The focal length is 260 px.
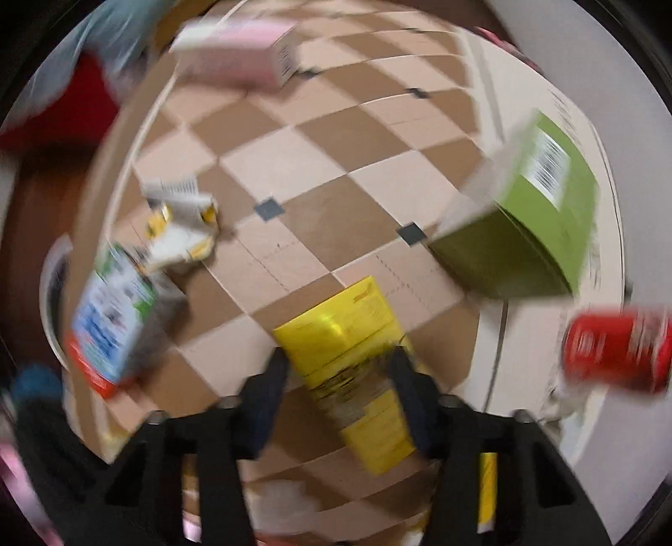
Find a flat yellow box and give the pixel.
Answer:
[349, 357]

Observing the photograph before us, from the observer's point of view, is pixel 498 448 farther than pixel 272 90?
No

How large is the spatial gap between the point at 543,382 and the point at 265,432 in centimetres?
21.6

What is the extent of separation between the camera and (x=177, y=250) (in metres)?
0.127

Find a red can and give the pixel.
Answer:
(618, 353)

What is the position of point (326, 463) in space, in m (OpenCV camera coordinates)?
(-0.008, 0.118, 0.141)

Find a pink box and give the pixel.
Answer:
(240,55)

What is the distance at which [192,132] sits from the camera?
146mm

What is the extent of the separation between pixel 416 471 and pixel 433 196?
0.630 ft

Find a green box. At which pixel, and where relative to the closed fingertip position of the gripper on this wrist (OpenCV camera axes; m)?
(534,219), offset (0.081, -0.062, -0.049)

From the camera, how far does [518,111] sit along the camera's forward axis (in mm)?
167

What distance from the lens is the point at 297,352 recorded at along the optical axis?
12.9 cm

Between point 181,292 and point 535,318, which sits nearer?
point 181,292

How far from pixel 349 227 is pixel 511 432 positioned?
131mm

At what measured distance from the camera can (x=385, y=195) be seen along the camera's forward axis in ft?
0.499

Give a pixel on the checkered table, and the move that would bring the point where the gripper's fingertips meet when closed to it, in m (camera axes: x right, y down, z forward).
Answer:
[294, 168], offset (-0.028, -0.108, 0.019)

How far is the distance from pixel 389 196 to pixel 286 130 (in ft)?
0.274

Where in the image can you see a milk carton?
[114, 324]

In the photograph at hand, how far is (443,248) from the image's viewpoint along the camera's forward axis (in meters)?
0.139

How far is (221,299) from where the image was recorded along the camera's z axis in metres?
0.143

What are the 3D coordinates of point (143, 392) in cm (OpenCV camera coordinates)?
(-14.1, 7.8, 13.5)

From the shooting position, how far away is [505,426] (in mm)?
64
